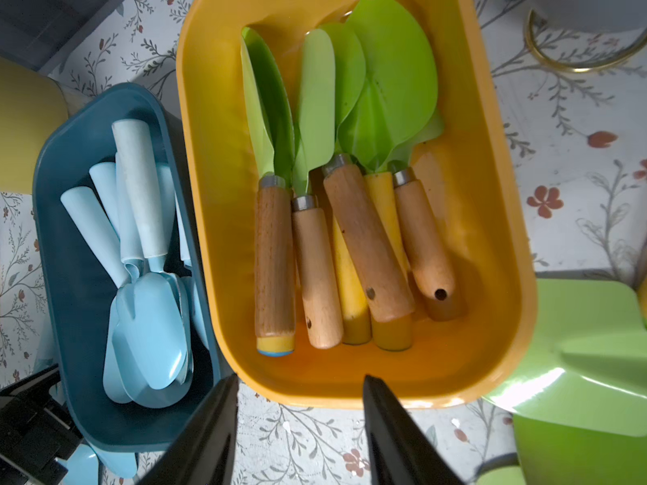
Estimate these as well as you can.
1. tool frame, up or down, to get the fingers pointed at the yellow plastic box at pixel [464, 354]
down
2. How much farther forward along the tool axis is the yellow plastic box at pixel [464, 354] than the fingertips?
0.034 m
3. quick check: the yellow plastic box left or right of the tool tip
right
